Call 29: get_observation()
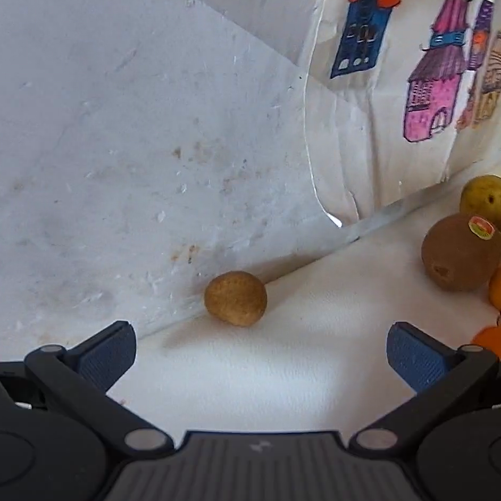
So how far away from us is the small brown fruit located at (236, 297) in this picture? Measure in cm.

17.9

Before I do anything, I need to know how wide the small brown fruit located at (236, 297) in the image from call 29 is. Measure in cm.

3.0

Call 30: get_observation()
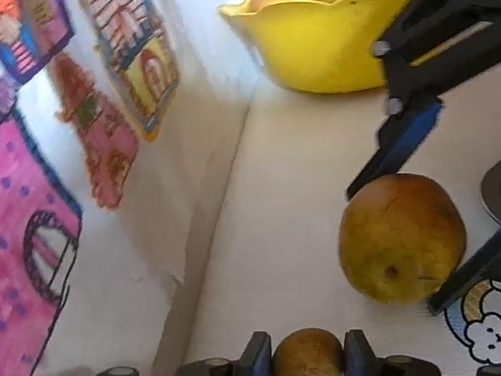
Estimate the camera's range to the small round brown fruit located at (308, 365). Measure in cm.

14.4

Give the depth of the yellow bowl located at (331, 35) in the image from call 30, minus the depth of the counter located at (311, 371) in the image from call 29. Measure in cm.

13.1

